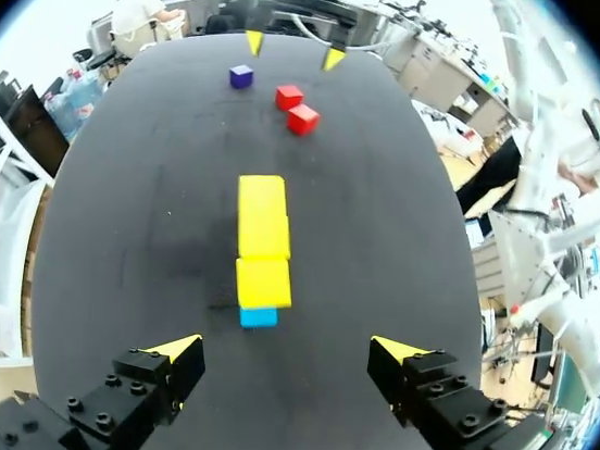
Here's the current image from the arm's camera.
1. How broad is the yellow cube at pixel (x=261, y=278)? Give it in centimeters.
3.2
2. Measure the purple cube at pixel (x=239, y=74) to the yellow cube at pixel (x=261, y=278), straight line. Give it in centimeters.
34.2
